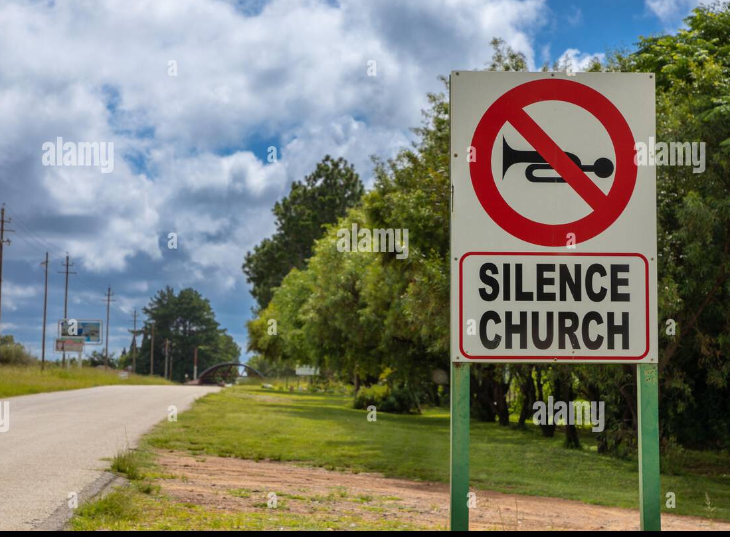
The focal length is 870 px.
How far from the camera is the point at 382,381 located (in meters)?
46.2

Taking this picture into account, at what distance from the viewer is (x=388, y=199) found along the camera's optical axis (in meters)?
26.6

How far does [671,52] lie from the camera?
21.4m

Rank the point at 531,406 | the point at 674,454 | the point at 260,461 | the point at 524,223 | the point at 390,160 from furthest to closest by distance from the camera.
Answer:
the point at 531,406 → the point at 390,160 → the point at 674,454 → the point at 260,461 → the point at 524,223

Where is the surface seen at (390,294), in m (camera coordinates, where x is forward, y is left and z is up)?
(31.99, -0.93, -0.97)

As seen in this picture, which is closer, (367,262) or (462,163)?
(462,163)

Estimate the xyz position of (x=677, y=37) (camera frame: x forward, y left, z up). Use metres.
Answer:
(22.82, -8.25, 6.09)

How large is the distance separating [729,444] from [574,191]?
2214cm

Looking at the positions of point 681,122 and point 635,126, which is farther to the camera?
point 681,122

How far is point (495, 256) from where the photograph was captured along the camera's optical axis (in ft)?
14.3

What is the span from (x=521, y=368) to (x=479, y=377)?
858 cm

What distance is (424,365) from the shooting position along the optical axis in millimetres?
35524

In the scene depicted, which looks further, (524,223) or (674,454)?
(674,454)

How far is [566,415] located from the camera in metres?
25.7

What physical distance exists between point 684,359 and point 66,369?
58325 mm

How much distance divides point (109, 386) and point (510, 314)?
60.4 m

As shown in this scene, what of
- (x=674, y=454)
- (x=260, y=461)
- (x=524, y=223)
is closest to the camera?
(x=524, y=223)

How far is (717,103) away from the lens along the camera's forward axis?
1780 cm

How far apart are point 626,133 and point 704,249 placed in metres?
14.6

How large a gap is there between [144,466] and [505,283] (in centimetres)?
1045

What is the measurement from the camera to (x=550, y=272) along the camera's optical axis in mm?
4359

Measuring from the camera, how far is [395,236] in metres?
25.8

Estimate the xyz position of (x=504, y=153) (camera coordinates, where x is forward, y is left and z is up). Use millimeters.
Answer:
(4305, -693, 573)
